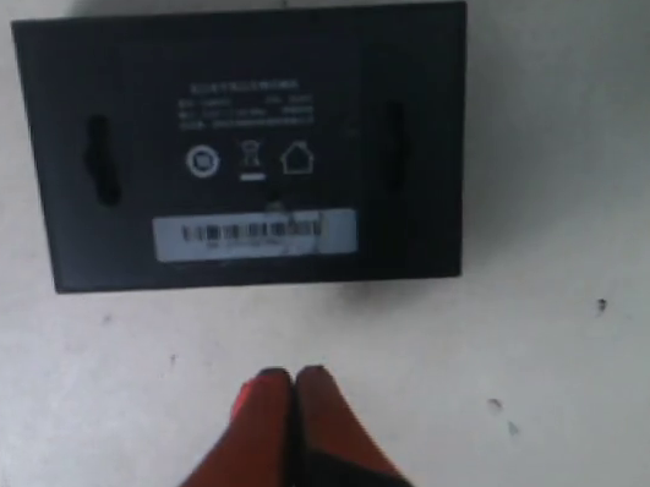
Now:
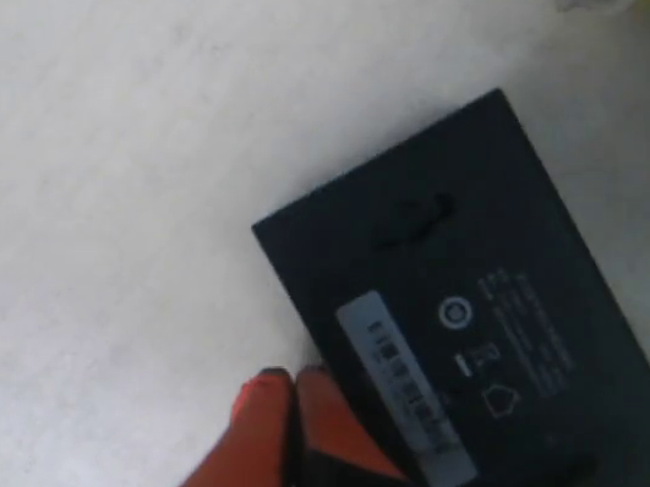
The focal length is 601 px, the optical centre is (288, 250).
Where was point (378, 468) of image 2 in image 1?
on the gripper
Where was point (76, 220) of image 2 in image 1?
out of view
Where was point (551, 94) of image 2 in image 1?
out of view
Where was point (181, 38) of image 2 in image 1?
out of view
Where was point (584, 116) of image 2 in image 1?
out of view
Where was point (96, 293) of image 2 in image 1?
out of view
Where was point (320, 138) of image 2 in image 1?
out of view
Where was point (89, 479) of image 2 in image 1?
out of view
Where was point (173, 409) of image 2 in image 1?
out of view
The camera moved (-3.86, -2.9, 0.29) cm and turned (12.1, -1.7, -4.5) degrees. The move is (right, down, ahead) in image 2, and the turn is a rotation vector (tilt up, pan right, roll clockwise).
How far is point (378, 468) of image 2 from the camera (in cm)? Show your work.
Match in image 1: it moves with the camera, so can't triangulate
Estimated depth ≈ 8.1 cm
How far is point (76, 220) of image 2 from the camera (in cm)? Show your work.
Match in image 1: out of view, so can't triangulate
Estimated depth ≈ 13.8 cm
